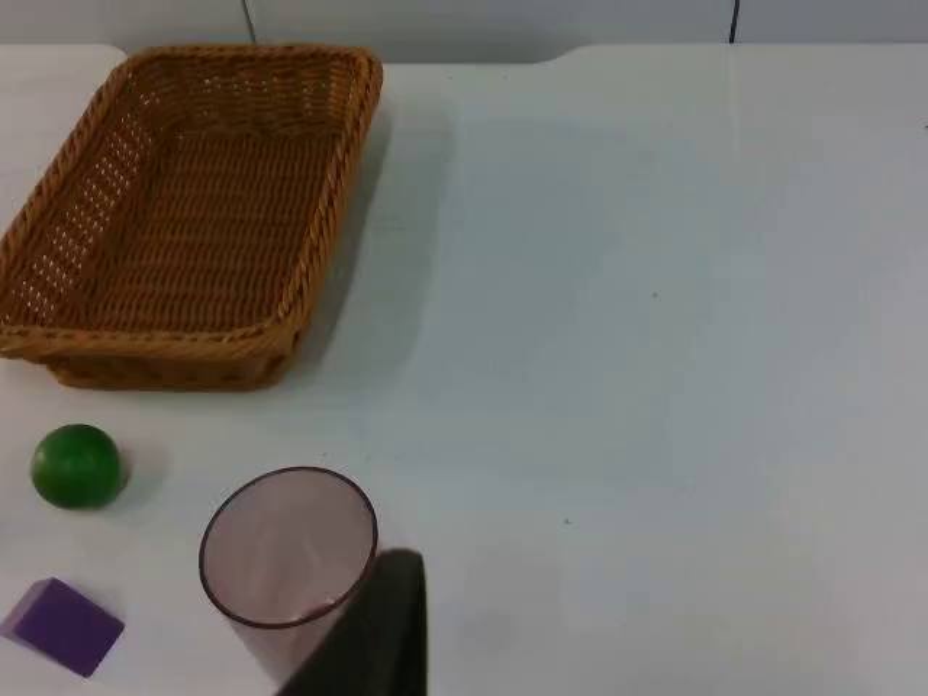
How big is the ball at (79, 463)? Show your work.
Actual size ≈ 4.4 cm
Endpoints: (79, 424), (79, 509)
Size in the image = 509 − 424 = 85 px
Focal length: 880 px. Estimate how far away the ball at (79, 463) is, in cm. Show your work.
Distance from the camera = focal length × actual size / size in the image = 880 × 4.4 / 85 = 45.6 cm
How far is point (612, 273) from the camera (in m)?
0.56
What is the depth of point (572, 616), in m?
0.41
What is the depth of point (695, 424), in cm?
47.9
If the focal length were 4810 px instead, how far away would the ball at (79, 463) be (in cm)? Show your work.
Distance from the camera = focal length × actual size / size in the image = 4810 × 4.4 / 85 = 249.0 cm
